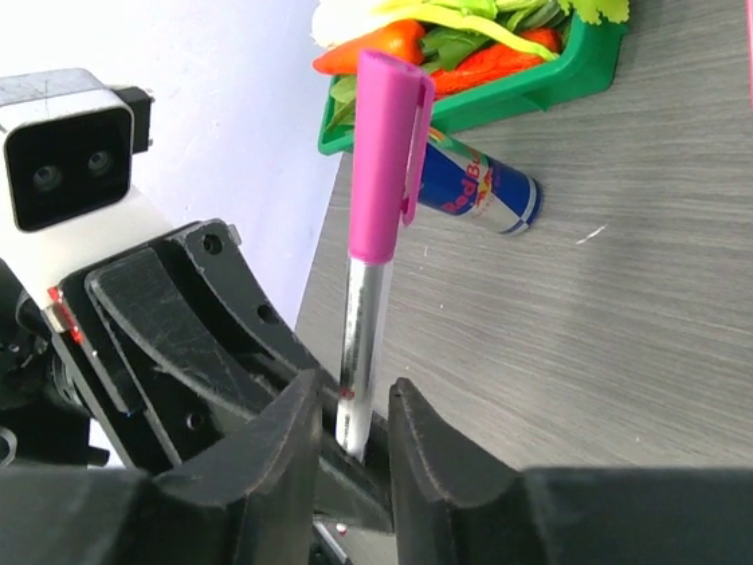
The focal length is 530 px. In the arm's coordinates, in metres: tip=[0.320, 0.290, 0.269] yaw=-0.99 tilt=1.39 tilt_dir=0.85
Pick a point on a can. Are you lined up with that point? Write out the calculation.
Can: at (470, 187)
Spot straight below the gripper: (742, 452)
Gap right in the picture: about -0.097 m
Gap up in the picture: about 0.191 m
Picture right, in the arm's axes = (cos(yaw), sin(yaw)) = (cos(-0.99), sin(-0.99)) = (0.549, -0.836)
Picture up, in the arm's axes = (-sin(yaw), cos(yaw)) = (0.836, 0.549)
Move = gap right * picture right + gap up * picture up = -0.097 * (0.549, -0.836) + 0.191 * (0.836, 0.549) = (0.106, 0.186) m
New position = tip + move = (0.320, 0.290) + (0.106, 0.186) = (0.426, 0.476) m
Length of the move = sqrt(0.106^2 + 0.186^2) = 0.214 m
Lined up (within 0.02 m)? 0.214 >= 0.02, so no
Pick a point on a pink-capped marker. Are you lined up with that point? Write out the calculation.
Pink-capped marker: at (395, 94)
Spot straight below the gripper: (742, 452)
Gap right in the picture: about 0.063 m, ignoring height (the point only appears left of the landing spot because of the viewpoint)
Gap up in the picture: about 0.036 m
Picture right, in the arm's axes = (cos(yaw), sin(yaw)) = (cos(-0.99), sin(-0.99)) = (0.549, -0.836)
Picture up, in the arm's axes = (-sin(yaw), cos(yaw)) = (0.836, 0.549)
Move = gap right * picture right + gap up * picture up = 0.063 * (0.549, -0.836) + 0.036 * (0.836, 0.549) = (0.065, -0.033) m
New position = tip + move = (0.320, 0.290) + (0.065, -0.033) = (0.385, 0.257) m
Length of the move = sqrt(0.065^2 + (-0.033)^2) = 0.073 m
Lined up (within 0.02 m)? 0.073 >= 0.02, so no
